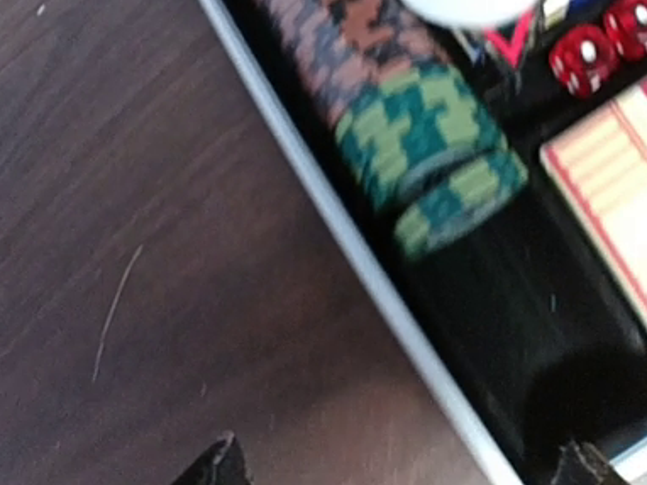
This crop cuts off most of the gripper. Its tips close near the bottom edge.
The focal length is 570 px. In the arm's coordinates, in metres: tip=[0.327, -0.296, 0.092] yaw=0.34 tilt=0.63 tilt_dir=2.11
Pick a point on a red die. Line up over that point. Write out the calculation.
Red die: pixel (585, 60)
Spot straight below the gripper: (436, 397)
Offset right in the image ≈ 0.047 m
Offset up in the image ≈ 0.100 m
Image right, in the arm's axes = (cos(yaw), sin(yaw)) = (cos(0.34), sin(0.34)) = (0.943, 0.333)
Image up, in the arm's axes = (-sin(yaw), cos(yaw)) = (-0.333, 0.943)
Move = offset right · image right + offset up · image up = 0.047 · (0.943, 0.333) + 0.100 · (-0.333, 0.943) = (0.011, 0.110) m
Goal = tip + move = (0.327, -0.296) + (0.011, 0.110) = (0.338, -0.186) m
Distance to move = √(0.011² + 0.110²) = 0.111 m
Lined up already (within 0.02 m)? 0.111 ≥ 0.02, so no
